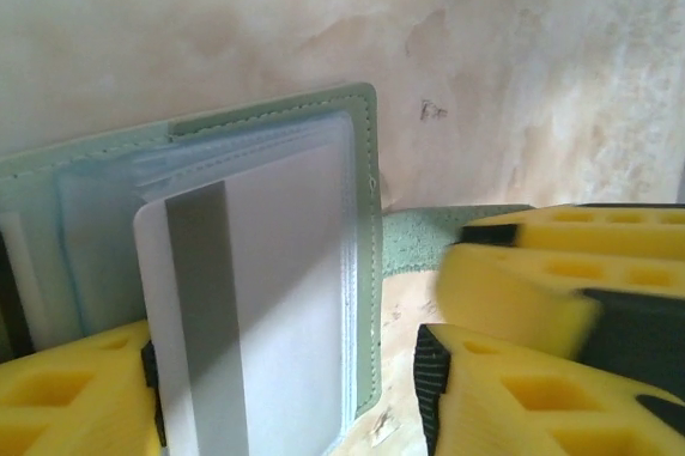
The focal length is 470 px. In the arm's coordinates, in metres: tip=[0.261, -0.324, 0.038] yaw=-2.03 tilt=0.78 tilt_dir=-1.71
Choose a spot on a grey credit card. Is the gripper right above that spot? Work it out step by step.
Grey credit card: pixel (279, 275)
Where the gripper would land: (268, 326)
Gap right in the picture ≈ 0.004 m
Gap up in the picture ≈ 0.010 m
Picture right, in the arm's axes = (cos(yaw), sin(yaw)) = (cos(-2.03), sin(-2.03)) = (-0.443, -0.896)
Picture up, in the arm's axes = (-sin(yaw), cos(yaw)) = (0.896, -0.443)
Move = gap right * picture right + gap up * picture up = 0.004 * (-0.443, -0.896) + 0.010 * (0.896, -0.443) = (0.007, -0.008) m
Target = tip + move = (0.261, -0.324) + (0.007, -0.008) = (0.268, -0.332) m
Length of the move = sqrt(0.007^2 + (-0.008)^2) = 0.011 m
Lined up (within 0.02 m)? 0.011 < 0.02, so yes
